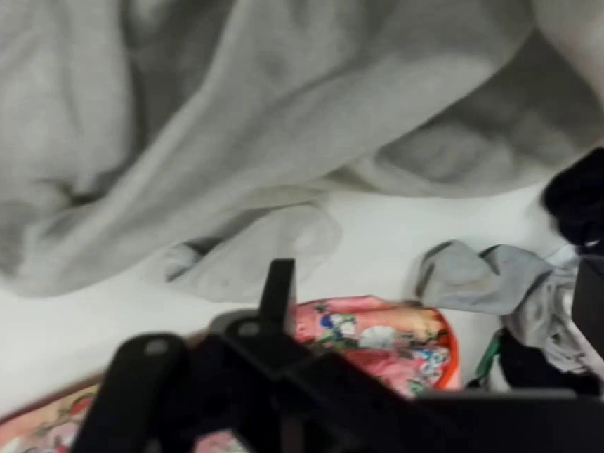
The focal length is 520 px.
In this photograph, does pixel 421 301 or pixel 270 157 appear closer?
pixel 270 157

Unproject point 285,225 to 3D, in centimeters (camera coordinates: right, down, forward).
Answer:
(-1.0, -0.1, 32.3)

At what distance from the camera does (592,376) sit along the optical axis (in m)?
0.43

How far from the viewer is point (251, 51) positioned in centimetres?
20.4

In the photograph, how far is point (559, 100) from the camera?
0.885 feet

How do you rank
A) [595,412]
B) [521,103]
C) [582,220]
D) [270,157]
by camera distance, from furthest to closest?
[582,220]
[521,103]
[270,157]
[595,412]

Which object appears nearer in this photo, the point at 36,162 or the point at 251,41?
the point at 251,41

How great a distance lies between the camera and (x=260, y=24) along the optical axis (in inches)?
7.96

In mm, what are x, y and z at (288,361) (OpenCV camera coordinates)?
(-3, 26, 100)

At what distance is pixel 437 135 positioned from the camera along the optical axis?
0.26 meters

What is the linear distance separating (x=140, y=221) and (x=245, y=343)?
11.7cm

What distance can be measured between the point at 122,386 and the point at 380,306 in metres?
0.32

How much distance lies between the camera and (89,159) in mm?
257

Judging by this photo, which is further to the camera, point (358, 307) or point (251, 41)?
point (358, 307)

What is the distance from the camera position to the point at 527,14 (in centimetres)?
20.5

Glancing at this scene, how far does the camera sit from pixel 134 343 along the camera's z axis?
0.11m

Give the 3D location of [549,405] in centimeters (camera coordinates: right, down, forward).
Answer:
(4.5, 3.2, 9.1)

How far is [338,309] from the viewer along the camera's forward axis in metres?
0.38

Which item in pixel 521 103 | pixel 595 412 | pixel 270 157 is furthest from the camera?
pixel 521 103

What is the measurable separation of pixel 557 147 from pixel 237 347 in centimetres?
23.6

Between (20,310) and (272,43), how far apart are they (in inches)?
9.18
